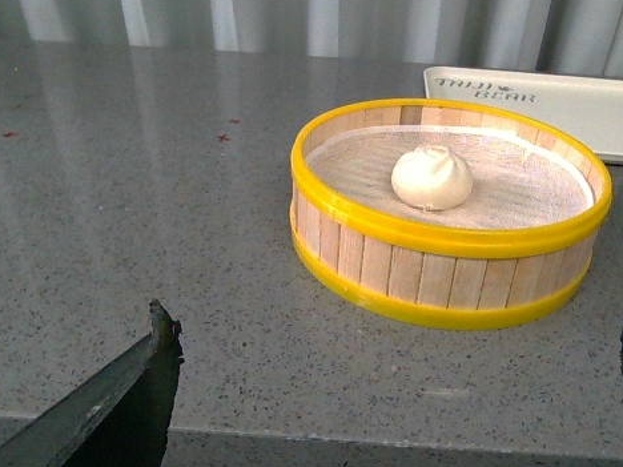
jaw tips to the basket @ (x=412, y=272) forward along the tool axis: 0.17 m
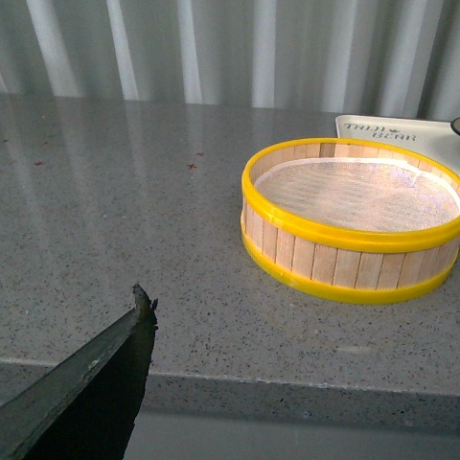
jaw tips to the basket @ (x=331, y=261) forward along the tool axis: 0.17 m
